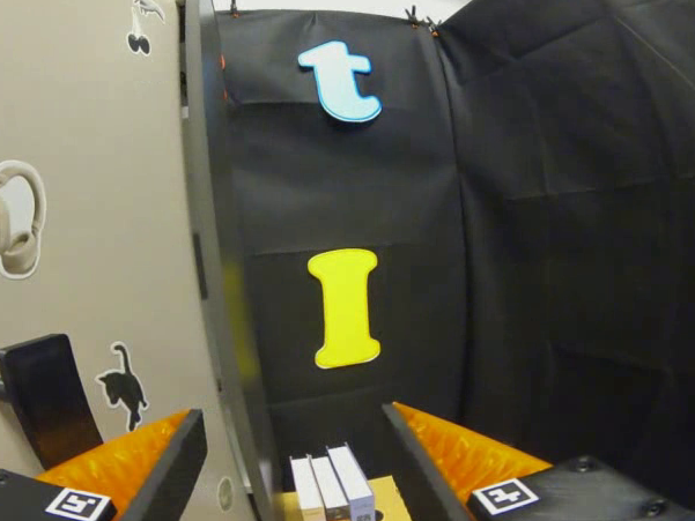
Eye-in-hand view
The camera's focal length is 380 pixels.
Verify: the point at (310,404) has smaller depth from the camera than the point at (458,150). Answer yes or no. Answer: yes
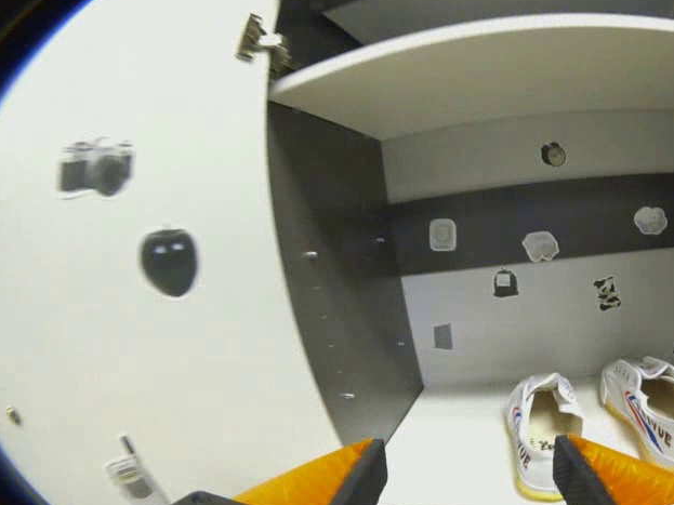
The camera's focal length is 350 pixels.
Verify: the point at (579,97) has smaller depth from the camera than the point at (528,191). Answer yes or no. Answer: yes
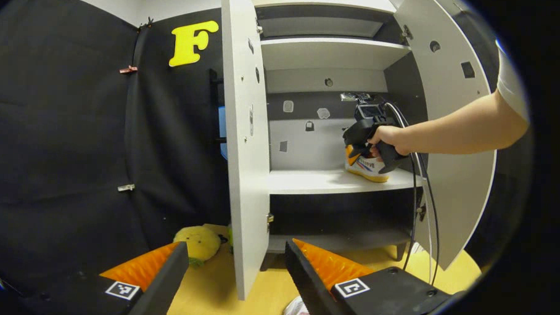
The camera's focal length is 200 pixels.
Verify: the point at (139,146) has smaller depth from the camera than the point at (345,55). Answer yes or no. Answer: no
